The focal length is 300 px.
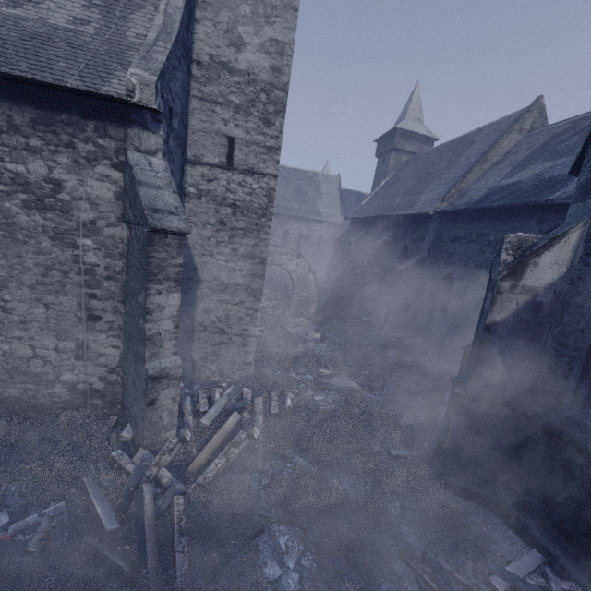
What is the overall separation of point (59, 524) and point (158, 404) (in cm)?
202

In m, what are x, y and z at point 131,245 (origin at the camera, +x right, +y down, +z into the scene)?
(-3.17, -0.97, 5.72)

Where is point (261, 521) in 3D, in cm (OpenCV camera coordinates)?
(-58, 386, 505)

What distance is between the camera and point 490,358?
5953 millimetres

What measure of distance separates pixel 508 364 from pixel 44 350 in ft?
31.4

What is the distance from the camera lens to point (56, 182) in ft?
18.5

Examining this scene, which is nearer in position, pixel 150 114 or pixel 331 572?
pixel 331 572

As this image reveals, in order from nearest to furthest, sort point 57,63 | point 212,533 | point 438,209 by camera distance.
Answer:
point 212,533
point 57,63
point 438,209

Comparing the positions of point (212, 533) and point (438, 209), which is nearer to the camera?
point (212, 533)

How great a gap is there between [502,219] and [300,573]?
13395 mm

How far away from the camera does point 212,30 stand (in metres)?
7.45

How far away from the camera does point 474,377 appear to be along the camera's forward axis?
6.11m

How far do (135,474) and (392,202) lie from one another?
21.7 metres

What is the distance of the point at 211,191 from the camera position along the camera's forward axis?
27.3 feet

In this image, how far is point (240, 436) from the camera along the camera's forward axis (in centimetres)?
630

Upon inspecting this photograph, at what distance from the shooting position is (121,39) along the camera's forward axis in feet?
19.2

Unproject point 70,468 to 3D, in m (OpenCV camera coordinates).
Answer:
(-4.35, 3.35, 5.71)

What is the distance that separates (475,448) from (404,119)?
2909 cm

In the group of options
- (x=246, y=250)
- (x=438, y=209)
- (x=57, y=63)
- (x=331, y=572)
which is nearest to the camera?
(x=331, y=572)

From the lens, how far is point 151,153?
19.0ft

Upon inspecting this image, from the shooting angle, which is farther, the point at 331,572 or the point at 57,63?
the point at 57,63

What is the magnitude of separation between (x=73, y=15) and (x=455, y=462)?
39.6 feet

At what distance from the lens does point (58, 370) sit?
6418 mm
